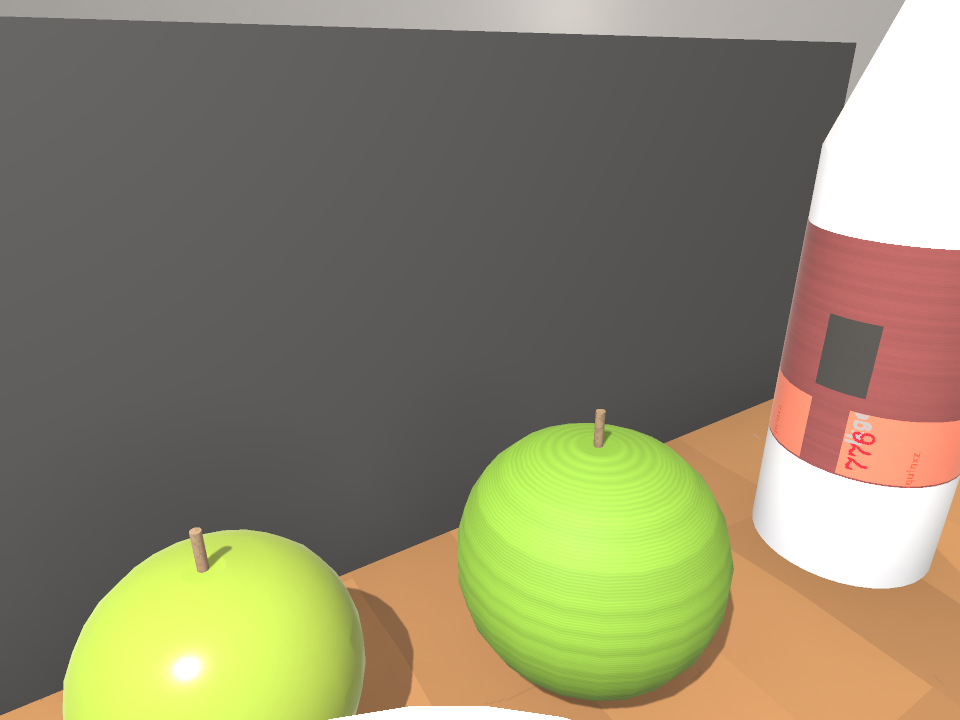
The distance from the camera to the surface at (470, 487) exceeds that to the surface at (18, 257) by 4.0 inches.
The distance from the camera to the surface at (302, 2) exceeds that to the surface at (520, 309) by 85.5 inches.
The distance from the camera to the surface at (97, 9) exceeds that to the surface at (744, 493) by 87.5 inches.
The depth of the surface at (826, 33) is 89.0 inches.
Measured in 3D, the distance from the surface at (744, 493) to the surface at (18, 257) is 10.1 inches.
